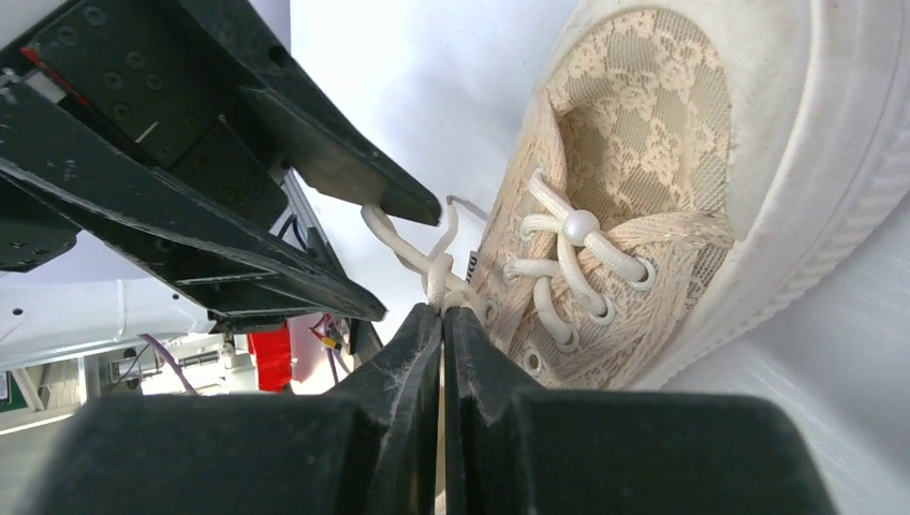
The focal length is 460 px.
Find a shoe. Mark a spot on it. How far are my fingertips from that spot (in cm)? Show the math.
Where the fingertips would meet: pixel (443, 312), depth ≈ 14.9 cm
Shoe: pixel (706, 176), depth ≈ 10.0 cm
Forward = object depth − fingertip depth = 10.0 − 14.9 = -4.9 cm
Right of the fingertips ≈ 5.8 cm
Down from the fingertips ≈ -3.5 cm
Distance = √(forward² + right² + down²) = √((-4.9)² + 5.8² + (-3.5)²) = 8.4 cm
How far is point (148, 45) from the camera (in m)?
0.151
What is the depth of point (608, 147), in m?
0.140
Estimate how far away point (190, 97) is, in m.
0.164
